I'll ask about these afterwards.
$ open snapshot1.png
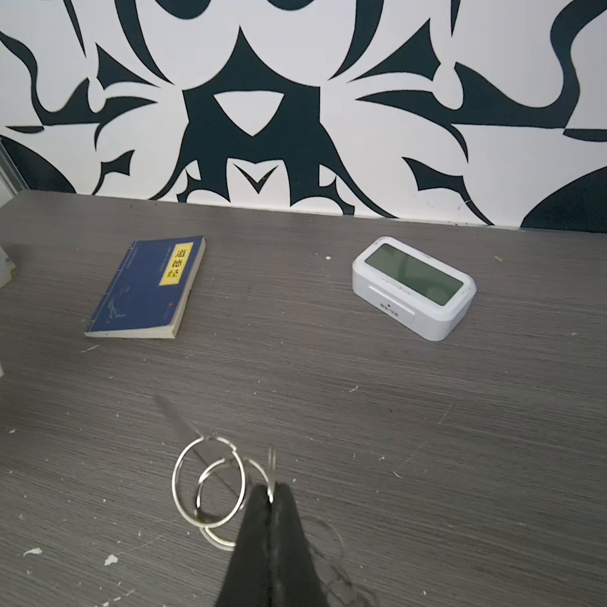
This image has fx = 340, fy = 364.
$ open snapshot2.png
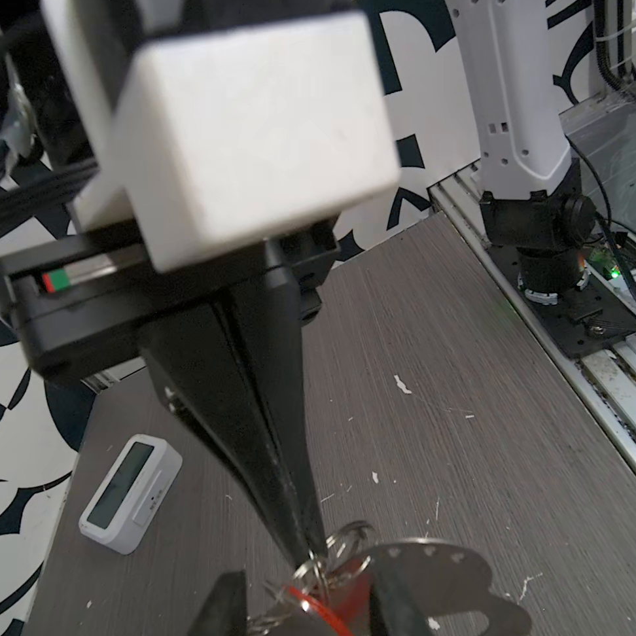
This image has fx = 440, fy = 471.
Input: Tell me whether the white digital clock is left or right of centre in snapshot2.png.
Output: left
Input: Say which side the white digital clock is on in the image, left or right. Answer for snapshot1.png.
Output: right
